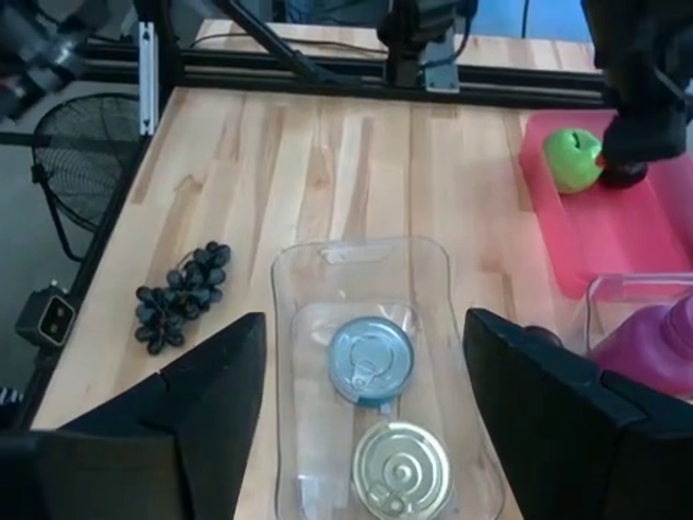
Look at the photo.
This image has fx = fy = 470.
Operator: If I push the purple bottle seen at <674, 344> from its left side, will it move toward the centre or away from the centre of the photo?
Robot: Away from the centre.
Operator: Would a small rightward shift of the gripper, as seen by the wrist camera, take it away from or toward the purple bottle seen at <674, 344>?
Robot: Toward.
